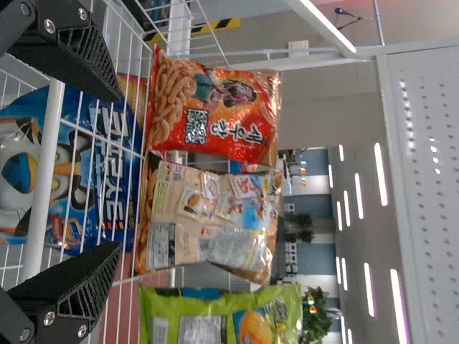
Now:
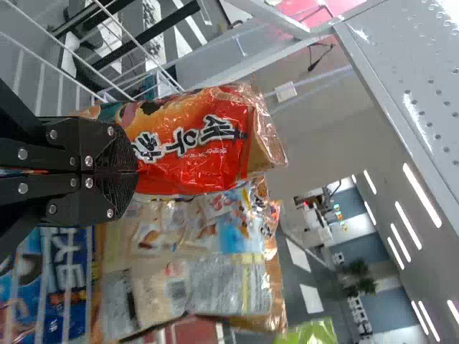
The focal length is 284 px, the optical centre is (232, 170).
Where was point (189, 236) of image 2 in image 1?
[221, 209]
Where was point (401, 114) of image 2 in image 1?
[399, 158]
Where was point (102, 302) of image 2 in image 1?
[148, 241]
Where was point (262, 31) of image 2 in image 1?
out of view
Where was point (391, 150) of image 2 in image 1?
[373, 134]
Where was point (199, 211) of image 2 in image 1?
[230, 189]
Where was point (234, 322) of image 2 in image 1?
[236, 271]
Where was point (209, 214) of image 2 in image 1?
[238, 194]
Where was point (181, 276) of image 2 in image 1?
[211, 236]
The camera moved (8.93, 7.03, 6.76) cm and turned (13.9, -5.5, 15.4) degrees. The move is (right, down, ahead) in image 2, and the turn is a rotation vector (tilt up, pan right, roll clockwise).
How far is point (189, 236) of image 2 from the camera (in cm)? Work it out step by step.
Match in image 1: (221, 209)
Lens distortion: small
Without the rotation = (221, 209) rotated by (-13.9, 5.5, -15.4) degrees = (269, 280)
Shift in x = 269 - 189 = 80 px
Pixels from centre = 269 - 232 = 37 px
Depth = (focal length * move right - pixels from centre * move ahead) / shift = (284 * 8.93 - 37 * 6.76) / 80 = (2536.12 - 250.12) / 80 = 2286 / 80 = 28.6 cm
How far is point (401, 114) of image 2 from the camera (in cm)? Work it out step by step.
Match in image 1: (399, 158)
Lens distortion: small
Without the rotation = (399, 158) rotated by (-13.9, 5.5, -15.4) degrees = (437, 177)
Shift in y = 177 - 114 = 63 px
Pixels from centre = 177 - 170 = 7 px
Depth = (focal length * move down - pixels from centre * move ahead) / shift = (284 * 7.03 - 7 * 6.76) / 63 = (1996.52 - 47.32) / 63 = 1949.2 / 63 = 30.9 cm
